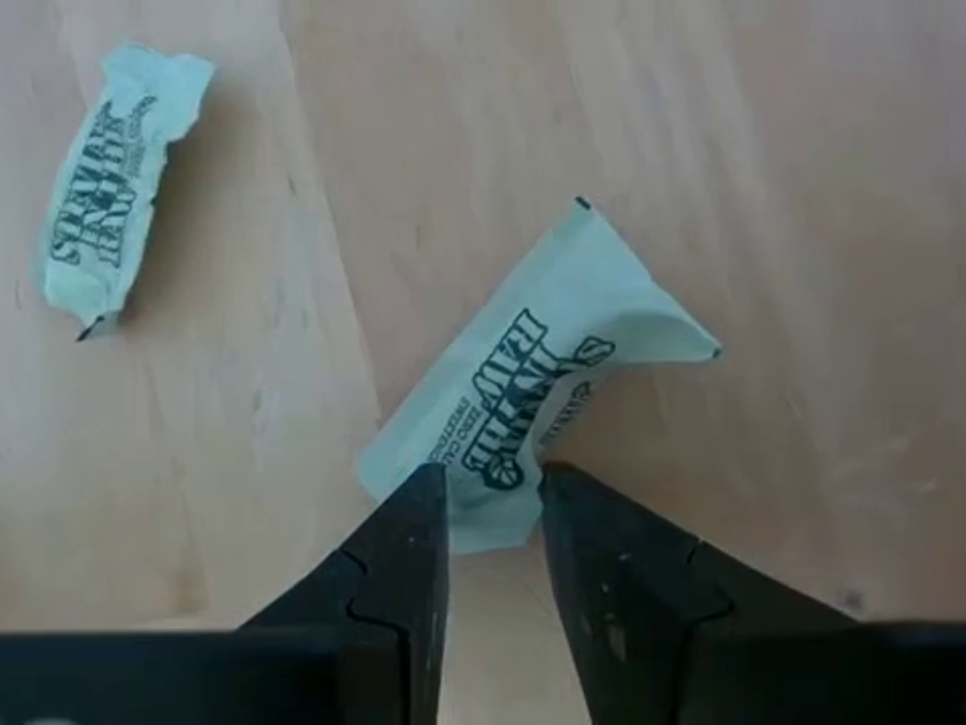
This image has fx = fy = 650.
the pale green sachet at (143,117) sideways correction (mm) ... 63 left
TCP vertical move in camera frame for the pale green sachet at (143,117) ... up
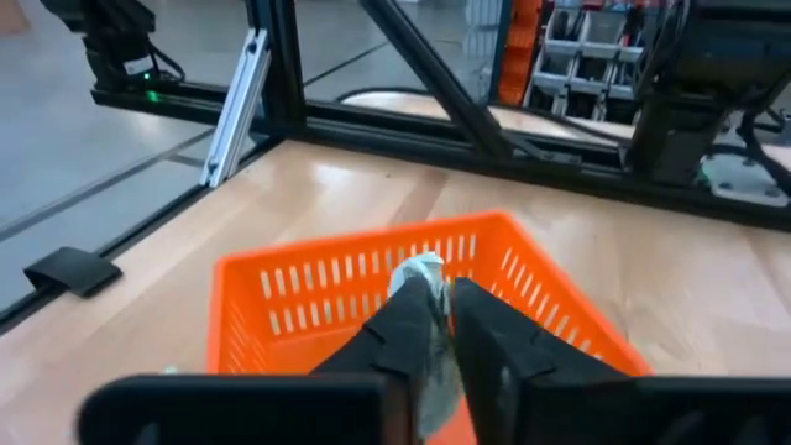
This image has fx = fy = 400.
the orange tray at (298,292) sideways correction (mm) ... 61 left
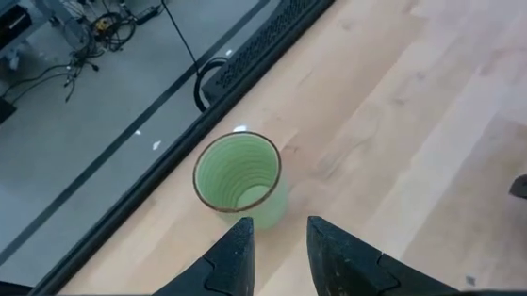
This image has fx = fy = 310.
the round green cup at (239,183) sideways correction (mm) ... 23 left
